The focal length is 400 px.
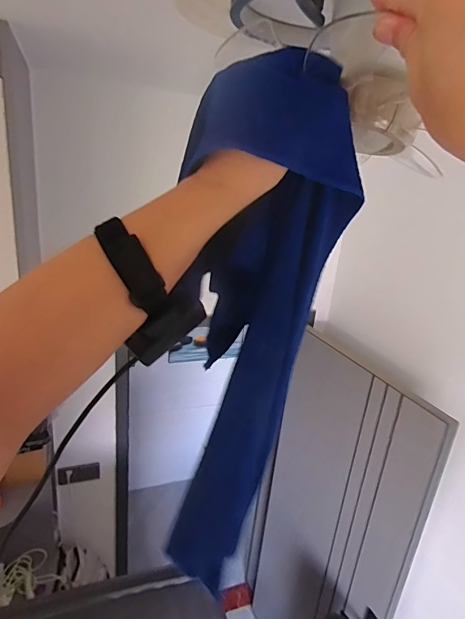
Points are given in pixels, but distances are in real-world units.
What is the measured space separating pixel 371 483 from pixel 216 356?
1.350 m

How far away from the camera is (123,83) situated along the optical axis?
3.354 feet

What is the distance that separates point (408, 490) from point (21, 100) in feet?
5.120

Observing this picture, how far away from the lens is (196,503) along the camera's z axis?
0.336 metres

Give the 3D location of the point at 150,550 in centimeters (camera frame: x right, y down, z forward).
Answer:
(-40.7, 120.0, 199.9)

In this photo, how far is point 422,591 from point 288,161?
207.0 centimetres

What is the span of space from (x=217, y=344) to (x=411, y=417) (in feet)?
3.908

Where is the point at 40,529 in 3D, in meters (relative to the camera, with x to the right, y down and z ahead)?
(-0.693, 0.795, 1.451)

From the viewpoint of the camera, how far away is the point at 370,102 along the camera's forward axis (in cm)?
34.0

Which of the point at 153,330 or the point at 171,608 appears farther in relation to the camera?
the point at 171,608

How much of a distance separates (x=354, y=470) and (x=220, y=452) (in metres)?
1.369

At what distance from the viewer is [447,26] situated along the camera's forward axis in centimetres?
18.3

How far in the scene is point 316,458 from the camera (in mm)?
1695

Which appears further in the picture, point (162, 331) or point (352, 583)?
point (352, 583)

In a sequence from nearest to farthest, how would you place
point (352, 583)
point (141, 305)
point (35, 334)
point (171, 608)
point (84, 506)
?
point (35, 334) < point (141, 305) < point (171, 608) < point (352, 583) < point (84, 506)

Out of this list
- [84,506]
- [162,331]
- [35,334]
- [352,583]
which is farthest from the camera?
[84,506]

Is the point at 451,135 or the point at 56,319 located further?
the point at 56,319

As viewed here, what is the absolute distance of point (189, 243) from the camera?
0.307m

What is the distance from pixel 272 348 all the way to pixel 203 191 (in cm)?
14.3

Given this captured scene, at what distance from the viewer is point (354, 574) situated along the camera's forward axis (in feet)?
5.226

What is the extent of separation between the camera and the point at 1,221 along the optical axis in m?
1.090

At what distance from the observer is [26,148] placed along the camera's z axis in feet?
3.000

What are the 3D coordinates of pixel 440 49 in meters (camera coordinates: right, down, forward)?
(0.098, -0.122, 0.188)
